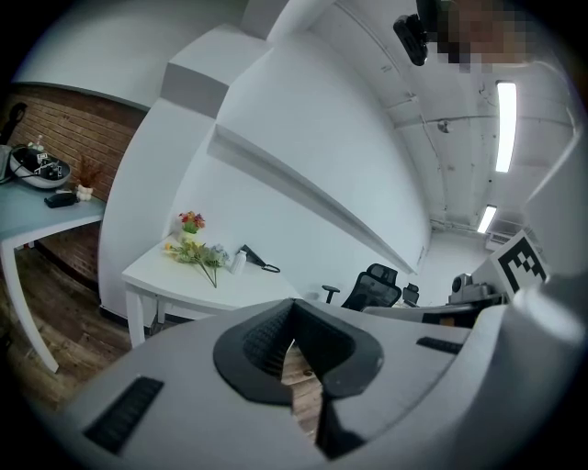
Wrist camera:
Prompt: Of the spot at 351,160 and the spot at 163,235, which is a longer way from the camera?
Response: spot at 351,160

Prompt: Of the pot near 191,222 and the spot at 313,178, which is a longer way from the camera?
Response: spot at 313,178

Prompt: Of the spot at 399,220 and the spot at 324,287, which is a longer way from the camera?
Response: spot at 399,220

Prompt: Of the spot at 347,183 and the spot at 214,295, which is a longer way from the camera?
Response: spot at 347,183

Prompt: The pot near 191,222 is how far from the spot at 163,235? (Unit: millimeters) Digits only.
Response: 173

